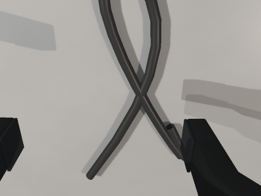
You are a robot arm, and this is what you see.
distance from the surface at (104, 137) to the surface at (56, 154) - 42 mm
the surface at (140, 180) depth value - 214 mm
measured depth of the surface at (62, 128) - 186 mm
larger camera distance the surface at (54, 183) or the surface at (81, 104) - the surface at (54, 183)
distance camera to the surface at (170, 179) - 215 mm
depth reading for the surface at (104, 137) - 192 mm
